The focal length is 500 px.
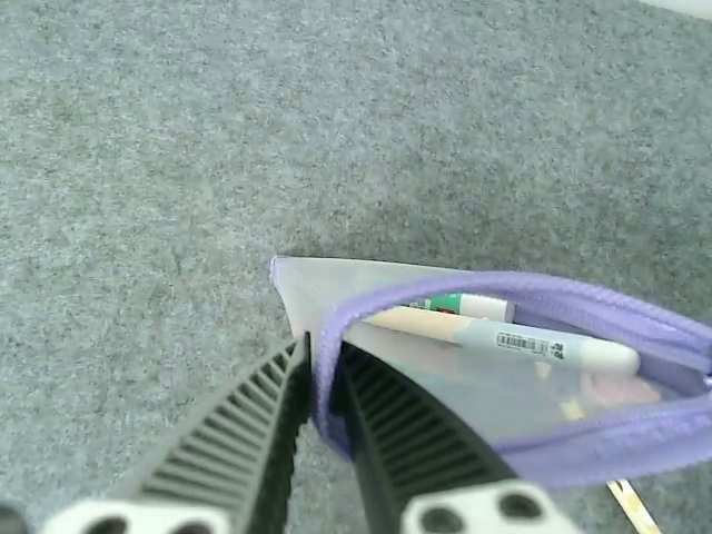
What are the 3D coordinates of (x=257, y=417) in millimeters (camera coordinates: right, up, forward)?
(-19, -29, 97)

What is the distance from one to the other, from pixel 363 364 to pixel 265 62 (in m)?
0.279

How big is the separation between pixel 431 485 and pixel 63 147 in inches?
12.30

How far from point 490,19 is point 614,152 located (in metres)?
0.135

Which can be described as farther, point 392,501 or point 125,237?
point 125,237

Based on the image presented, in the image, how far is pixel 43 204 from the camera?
0.298 meters

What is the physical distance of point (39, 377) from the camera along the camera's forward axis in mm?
279

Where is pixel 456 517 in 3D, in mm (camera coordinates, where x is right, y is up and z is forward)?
(15, -36, 72)

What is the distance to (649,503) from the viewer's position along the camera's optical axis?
0.323 m

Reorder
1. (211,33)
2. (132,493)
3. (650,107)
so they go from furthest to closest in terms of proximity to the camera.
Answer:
(650,107)
(211,33)
(132,493)

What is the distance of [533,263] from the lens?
343mm

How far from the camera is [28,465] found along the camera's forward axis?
0.270 m

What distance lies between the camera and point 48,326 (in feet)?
0.933

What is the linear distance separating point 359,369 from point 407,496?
41mm

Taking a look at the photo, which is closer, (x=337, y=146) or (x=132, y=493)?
(x=132, y=493)

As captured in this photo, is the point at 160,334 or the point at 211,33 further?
the point at 211,33

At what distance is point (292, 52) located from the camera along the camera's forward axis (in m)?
0.344

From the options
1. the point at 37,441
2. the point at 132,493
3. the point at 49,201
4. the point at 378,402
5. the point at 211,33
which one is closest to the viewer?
the point at 132,493

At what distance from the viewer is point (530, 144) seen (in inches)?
14.20

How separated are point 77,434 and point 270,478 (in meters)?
0.241

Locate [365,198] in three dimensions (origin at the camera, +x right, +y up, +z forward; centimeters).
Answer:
(0.7, 4.5, 33.2)

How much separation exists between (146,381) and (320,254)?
0.413 feet

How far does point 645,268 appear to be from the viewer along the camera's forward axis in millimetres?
356
